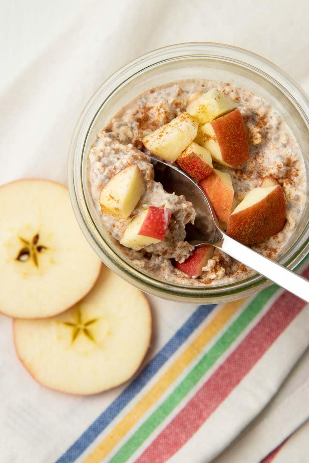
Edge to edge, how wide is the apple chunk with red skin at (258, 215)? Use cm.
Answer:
It measures about 1.9 cm.
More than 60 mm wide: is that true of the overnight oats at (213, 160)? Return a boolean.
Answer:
true
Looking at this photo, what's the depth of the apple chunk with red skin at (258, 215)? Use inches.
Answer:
Approximately 10.3 in.
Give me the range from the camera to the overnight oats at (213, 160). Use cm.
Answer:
About 27.8 cm from the camera.
